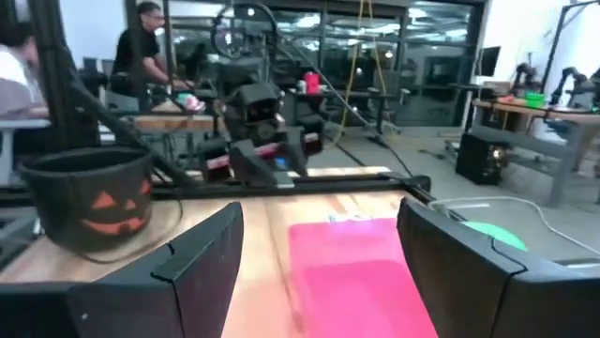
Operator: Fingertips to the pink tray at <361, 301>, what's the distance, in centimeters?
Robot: 32.0 cm
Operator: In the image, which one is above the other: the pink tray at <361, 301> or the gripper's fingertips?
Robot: the gripper's fingertips
